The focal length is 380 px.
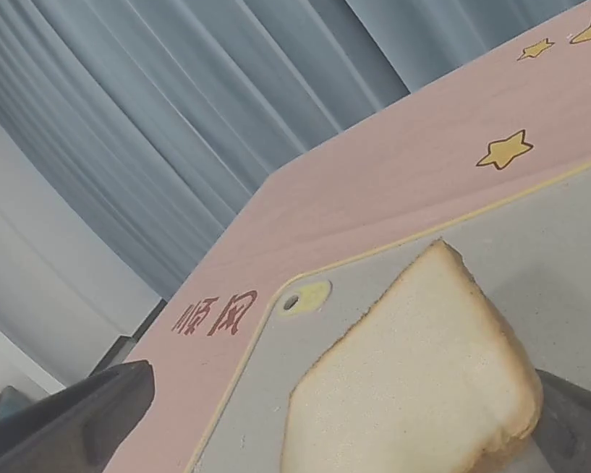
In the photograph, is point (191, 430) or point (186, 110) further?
point (186, 110)

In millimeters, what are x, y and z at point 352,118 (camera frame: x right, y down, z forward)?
(166, -343, 1055)

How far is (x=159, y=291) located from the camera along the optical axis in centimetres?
329.9

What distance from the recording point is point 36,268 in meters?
2.963

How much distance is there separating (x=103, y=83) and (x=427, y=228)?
71.38 inches

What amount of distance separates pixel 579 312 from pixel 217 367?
0.751ft

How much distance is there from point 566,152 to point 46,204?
12.078 feet

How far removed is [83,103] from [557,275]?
216.1 cm

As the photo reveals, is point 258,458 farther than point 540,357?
Yes

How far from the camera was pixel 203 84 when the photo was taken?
1278mm

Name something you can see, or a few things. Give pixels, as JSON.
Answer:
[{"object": "bread", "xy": [398, 411]}]

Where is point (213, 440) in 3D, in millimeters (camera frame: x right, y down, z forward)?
(-47, 115, 200)

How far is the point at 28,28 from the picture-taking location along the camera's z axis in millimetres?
1567

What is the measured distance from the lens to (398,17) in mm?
773

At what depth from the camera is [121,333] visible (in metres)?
3.289

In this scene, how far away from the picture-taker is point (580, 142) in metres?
0.159

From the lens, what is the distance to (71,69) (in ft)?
5.262

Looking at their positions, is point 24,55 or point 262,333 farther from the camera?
point 24,55
